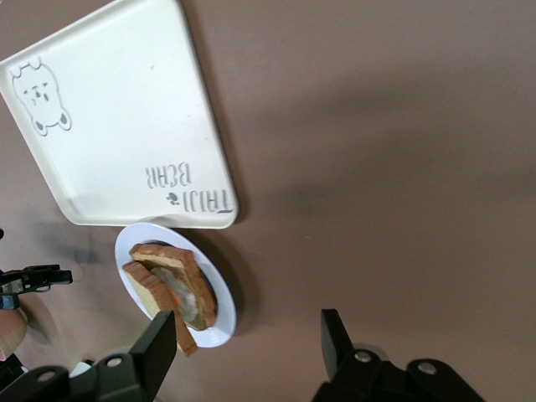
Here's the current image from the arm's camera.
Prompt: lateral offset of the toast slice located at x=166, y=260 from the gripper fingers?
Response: 0.122m to the left

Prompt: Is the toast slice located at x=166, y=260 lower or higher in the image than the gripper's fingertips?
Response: higher

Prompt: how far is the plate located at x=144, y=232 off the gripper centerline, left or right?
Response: 0.159m to the left

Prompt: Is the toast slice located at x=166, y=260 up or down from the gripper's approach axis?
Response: down

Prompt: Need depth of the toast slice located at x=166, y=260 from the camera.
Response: 0.421m

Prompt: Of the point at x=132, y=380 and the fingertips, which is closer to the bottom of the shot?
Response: the point at x=132, y=380

